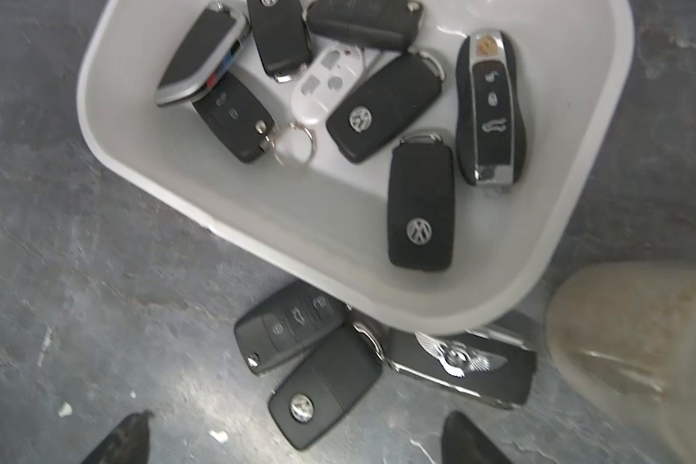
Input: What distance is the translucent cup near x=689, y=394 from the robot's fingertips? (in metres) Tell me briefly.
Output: Right now, the translucent cup near x=689, y=394 is 0.089 metres from the gripper tips.
